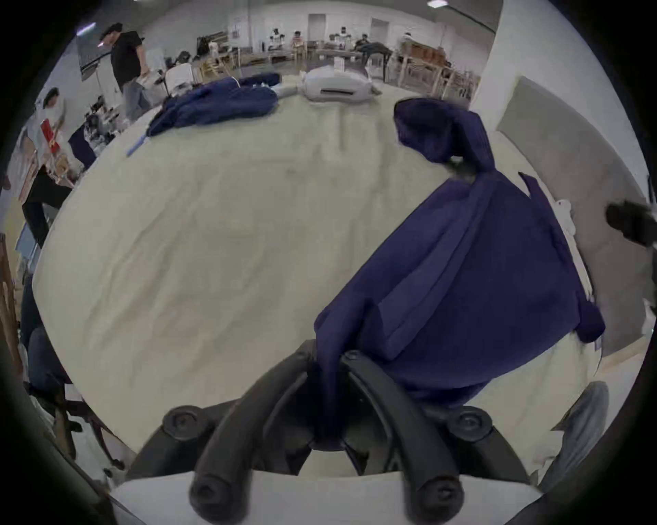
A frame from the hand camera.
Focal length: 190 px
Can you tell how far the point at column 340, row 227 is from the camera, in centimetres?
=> 20.8 cm
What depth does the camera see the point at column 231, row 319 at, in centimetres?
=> 15.2 cm
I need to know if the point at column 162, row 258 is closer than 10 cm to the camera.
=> No
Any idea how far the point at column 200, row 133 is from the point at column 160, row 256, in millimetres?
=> 289 mm
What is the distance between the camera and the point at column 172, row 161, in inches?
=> 9.4 in
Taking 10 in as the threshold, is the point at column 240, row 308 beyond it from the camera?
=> No
